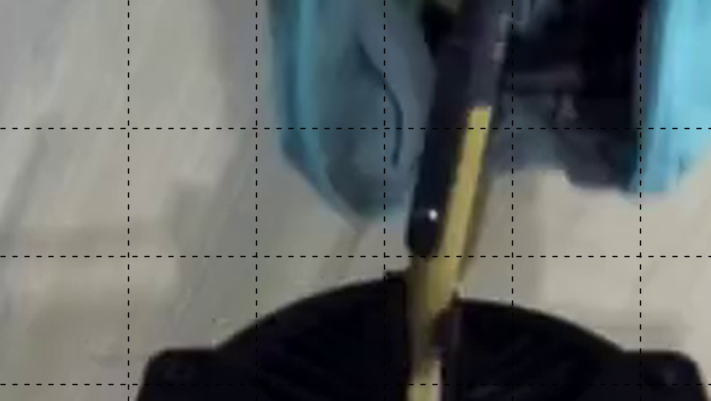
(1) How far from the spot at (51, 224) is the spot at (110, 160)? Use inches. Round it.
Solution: The direct distance between the spot at (110, 160) and the spot at (51, 224) works out to 1in.
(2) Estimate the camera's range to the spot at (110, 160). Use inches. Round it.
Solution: Measured from the camera, the spot at (110, 160) is 11in away.
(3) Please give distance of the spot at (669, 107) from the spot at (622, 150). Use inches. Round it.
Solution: Between the spot at (669, 107) and the spot at (622, 150), the distance is 1in.
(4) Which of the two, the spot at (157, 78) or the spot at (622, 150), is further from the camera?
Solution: Measured from the camera, the farther of the spot at (157, 78) and the spot at (622, 150) is the spot at (157, 78).
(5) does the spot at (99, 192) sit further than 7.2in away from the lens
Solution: yes
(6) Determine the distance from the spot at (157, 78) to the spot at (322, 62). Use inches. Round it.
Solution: The spot at (322, 62) lies at a distance from the spot at (157, 78) of about 4in.
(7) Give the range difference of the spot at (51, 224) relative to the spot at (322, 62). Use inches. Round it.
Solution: The difference in camera distance, the spot at (51, 224) minus the spot at (322, 62), is 4in.
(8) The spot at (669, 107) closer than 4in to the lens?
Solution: no
